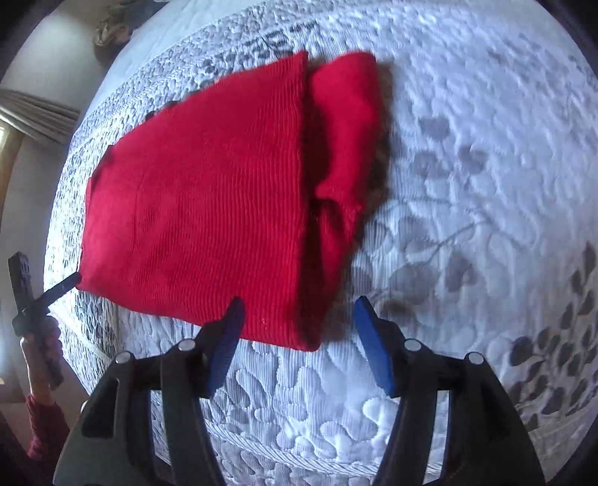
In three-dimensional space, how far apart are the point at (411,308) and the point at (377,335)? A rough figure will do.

53 millimeters.

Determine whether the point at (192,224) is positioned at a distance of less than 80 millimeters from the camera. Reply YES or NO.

NO.

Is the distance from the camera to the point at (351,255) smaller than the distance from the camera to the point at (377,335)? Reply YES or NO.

NO.

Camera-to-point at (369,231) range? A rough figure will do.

143 millimeters.

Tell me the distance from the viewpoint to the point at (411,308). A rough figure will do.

123 millimeters.

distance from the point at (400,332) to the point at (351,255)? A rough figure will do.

68 millimeters.

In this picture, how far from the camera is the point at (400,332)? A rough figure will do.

84 millimeters.

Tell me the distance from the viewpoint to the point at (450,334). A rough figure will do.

109 millimeters.

